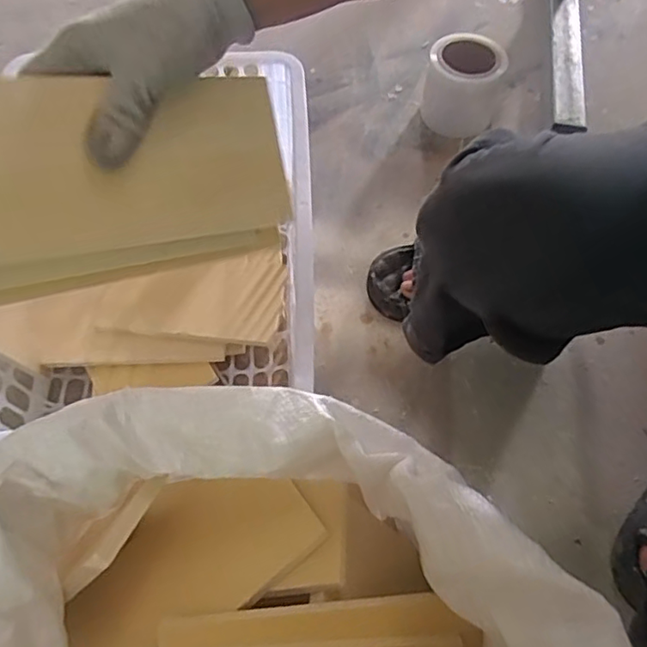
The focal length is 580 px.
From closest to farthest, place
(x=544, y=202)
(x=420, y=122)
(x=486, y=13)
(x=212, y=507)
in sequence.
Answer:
1. (x=544, y=202)
2. (x=212, y=507)
3. (x=420, y=122)
4. (x=486, y=13)

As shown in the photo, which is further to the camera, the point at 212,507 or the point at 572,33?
the point at 572,33

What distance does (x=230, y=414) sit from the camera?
347 millimetres

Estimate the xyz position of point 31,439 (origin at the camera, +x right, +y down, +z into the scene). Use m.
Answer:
(-0.160, 0.063, 0.324)

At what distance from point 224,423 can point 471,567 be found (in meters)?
0.158

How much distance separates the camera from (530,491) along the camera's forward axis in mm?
599

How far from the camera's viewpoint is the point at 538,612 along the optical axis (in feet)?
0.824

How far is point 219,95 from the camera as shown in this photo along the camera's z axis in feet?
1.189

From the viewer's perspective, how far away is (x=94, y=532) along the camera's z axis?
0.381m

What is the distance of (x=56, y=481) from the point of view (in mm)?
335

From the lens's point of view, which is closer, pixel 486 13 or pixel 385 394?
pixel 385 394

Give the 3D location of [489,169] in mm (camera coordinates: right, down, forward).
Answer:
(102, -95, 350)

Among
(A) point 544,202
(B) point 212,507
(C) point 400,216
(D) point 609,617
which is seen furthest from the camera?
(C) point 400,216

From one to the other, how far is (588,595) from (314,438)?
168mm

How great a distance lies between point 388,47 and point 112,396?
80.4 cm

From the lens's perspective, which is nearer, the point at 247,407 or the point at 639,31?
the point at 247,407

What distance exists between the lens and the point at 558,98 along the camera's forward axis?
0.816 m

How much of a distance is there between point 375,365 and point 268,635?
35.4 centimetres

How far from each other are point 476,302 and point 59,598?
303 millimetres

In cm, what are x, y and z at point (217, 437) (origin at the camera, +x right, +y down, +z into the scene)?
(-6.2, 6.8, 34.6)

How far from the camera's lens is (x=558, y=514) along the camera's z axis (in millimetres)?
586

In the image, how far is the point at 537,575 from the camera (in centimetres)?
25.8

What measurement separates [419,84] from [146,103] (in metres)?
0.674
